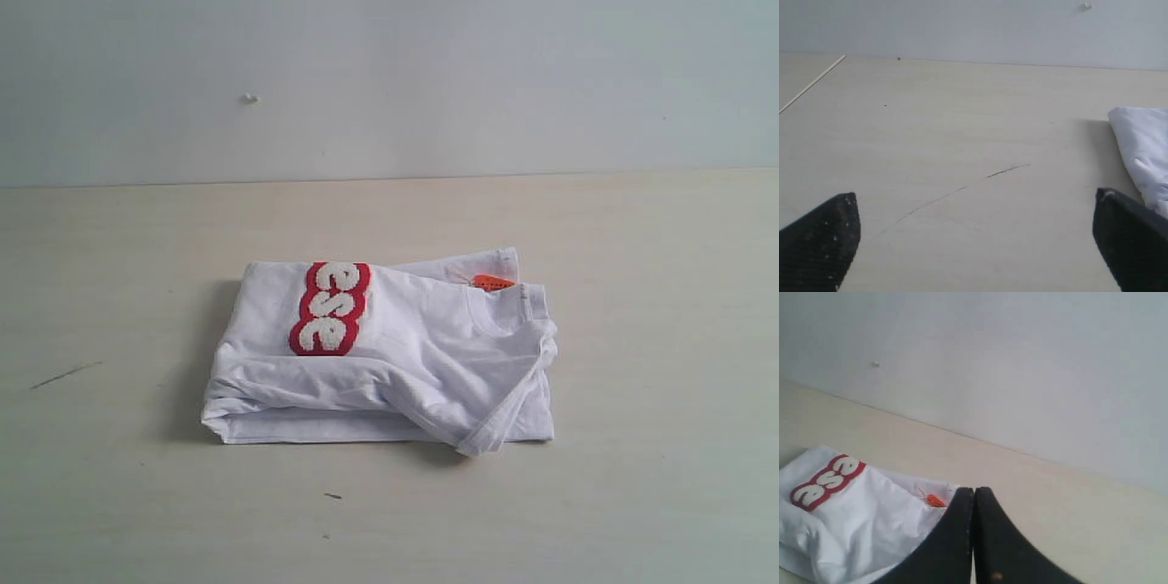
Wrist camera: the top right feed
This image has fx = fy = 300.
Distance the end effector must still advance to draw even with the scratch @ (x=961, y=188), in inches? 8
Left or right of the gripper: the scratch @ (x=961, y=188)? left
